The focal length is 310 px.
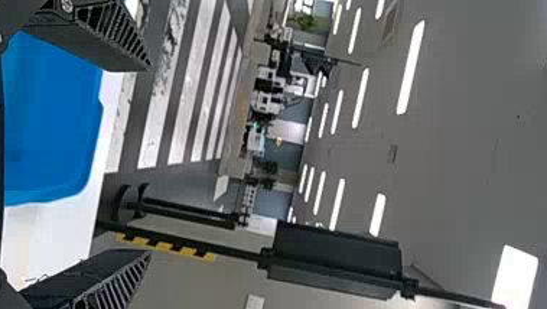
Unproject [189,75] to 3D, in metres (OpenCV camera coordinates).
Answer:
(-0.905, -0.850, 3.366)

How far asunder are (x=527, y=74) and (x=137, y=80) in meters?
2.78

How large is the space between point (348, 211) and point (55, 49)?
5.63 m

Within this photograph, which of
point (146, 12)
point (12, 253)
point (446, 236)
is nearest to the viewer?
point (12, 253)

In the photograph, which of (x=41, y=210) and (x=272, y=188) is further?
(x=272, y=188)

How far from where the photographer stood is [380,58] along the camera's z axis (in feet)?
19.55

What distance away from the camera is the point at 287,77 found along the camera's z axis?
10.24 meters

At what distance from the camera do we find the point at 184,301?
2356mm

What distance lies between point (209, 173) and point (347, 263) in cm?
440.6

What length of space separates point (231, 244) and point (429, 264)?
1.85 meters

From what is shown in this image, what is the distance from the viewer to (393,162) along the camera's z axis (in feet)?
14.14

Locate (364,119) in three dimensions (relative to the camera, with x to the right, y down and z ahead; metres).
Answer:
(1.751, -0.681, 6.083)

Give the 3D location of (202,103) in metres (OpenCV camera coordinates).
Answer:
(-0.944, -0.683, 4.162)

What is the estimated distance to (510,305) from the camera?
6.259ft

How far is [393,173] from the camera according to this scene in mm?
4217

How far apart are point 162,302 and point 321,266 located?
4.685 feet

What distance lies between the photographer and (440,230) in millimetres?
2847

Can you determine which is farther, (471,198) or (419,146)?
(419,146)

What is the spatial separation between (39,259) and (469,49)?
3.68m

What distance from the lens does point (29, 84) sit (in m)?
0.37

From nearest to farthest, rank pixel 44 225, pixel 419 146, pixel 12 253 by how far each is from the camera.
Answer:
pixel 12 253 < pixel 44 225 < pixel 419 146

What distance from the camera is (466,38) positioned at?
318.8 cm
